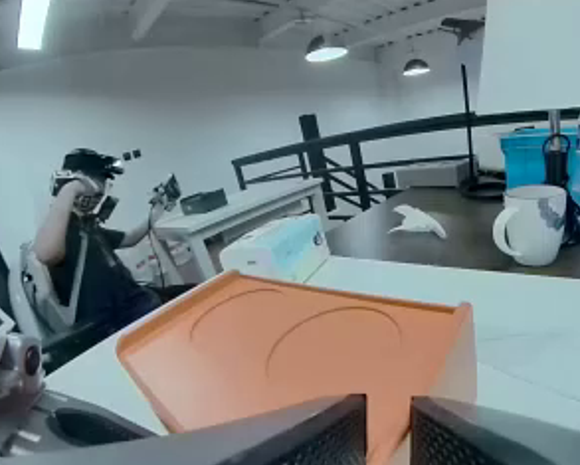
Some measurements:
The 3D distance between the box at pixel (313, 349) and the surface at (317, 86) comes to 542 cm.
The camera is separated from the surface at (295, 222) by 45 cm.
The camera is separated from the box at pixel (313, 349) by 18 cm.
